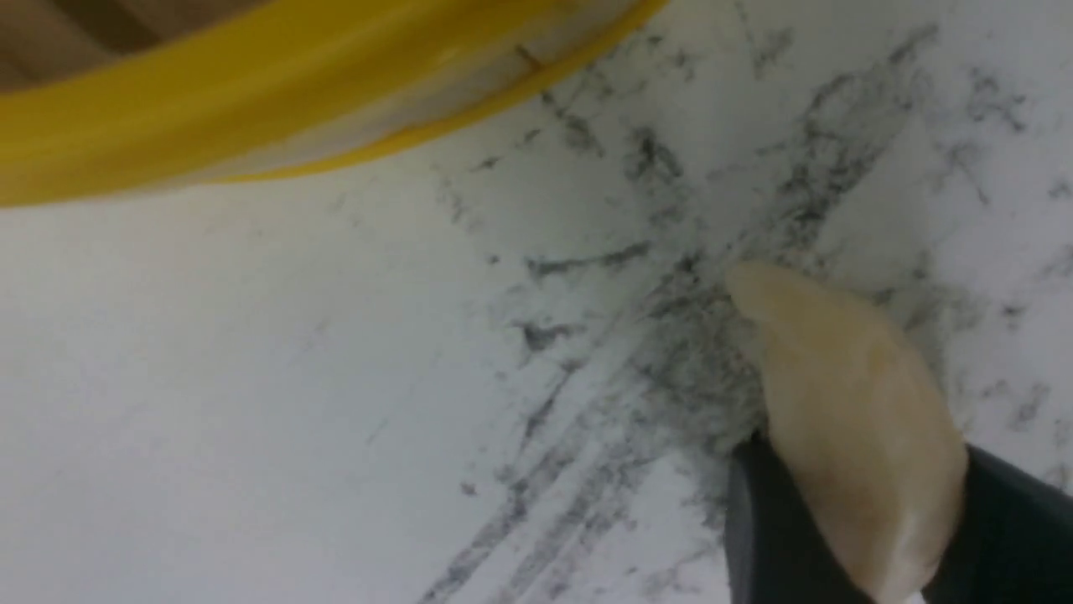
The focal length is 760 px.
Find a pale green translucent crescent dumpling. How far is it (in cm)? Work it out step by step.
Position in the image: (866, 439)
Opposite edges: (772, 266), (937, 563)
Size in the image = √((937 − 772)² + (563 − 266)²) = 340 px
Real size ≈ 4.9 cm
Distance from the camera = focal length × real size ÷ size in the image = 760 × 4.9 ÷ 340 = 11.0 cm
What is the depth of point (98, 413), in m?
0.113
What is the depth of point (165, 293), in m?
0.108
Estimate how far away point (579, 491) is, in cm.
11.0
